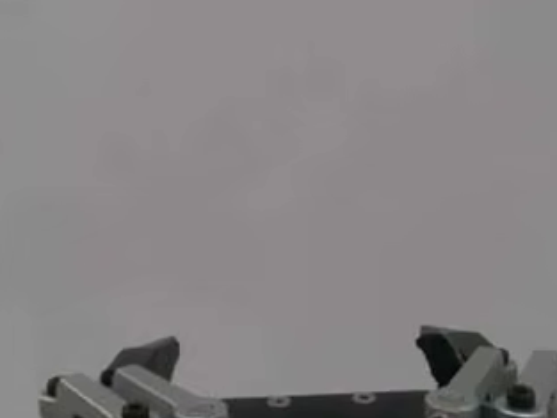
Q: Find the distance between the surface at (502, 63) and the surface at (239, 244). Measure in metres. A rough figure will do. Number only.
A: 0.26
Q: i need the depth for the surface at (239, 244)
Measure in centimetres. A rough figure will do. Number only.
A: 53
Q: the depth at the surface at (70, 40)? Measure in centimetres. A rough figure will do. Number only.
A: 62
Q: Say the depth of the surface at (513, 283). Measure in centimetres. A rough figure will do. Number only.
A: 44
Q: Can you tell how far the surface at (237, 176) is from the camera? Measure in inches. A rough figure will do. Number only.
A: 21
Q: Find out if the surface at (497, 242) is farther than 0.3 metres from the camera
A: yes
